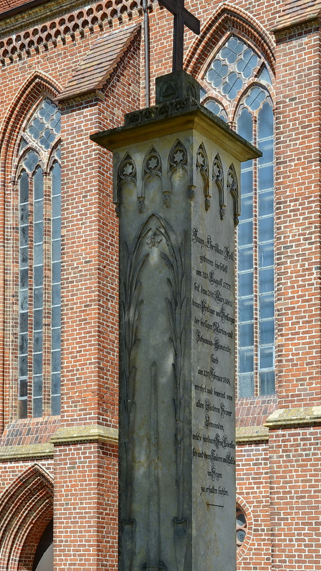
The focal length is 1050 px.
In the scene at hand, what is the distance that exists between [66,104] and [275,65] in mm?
3050

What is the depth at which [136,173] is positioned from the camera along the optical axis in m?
6.57

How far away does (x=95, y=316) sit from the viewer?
13.8 meters

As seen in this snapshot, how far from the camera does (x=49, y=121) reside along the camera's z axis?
16.9m

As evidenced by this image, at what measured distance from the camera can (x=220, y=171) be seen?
6636mm

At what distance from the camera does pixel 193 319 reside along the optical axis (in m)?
6.13

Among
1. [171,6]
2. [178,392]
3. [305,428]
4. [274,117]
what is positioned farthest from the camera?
[274,117]

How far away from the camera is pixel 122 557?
6.16 meters

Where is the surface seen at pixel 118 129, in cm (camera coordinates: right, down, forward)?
(-26, -99, 662)

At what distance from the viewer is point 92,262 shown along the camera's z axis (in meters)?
13.9

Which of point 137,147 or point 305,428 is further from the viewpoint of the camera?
point 305,428

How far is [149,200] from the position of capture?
21.2ft

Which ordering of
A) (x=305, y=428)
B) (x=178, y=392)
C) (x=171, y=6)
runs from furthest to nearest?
(x=305, y=428)
(x=171, y=6)
(x=178, y=392)

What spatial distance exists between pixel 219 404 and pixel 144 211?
1.27 m

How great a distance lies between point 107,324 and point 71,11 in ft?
17.6

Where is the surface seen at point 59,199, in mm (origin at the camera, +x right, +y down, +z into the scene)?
(-1585, -1355, 16445)

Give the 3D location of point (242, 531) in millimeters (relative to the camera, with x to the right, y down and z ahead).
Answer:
(1029, 3083, 13154)

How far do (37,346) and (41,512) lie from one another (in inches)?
99.7

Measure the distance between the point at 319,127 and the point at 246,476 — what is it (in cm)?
437

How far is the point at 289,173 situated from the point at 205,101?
10.1ft

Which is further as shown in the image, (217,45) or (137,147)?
(217,45)

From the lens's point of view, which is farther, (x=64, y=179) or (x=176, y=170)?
(x=64, y=179)

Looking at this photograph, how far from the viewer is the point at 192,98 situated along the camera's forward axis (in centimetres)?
636
